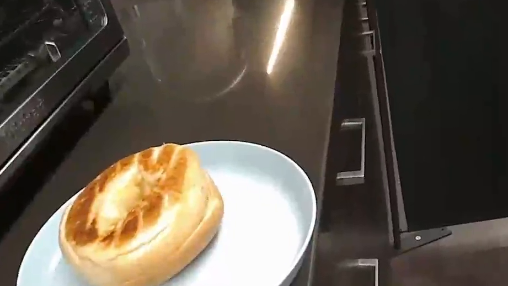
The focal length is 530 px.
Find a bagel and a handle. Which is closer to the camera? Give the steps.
Bagel: at (147, 215), depth ≈ 29.5 cm
Handle: at (373, 264), depth ≈ 61.9 cm
Depths: 29.5 < 61.9
Closer to the camera: bagel
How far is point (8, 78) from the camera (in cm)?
39.4
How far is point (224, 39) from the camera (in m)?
0.619
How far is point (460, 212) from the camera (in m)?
1.345
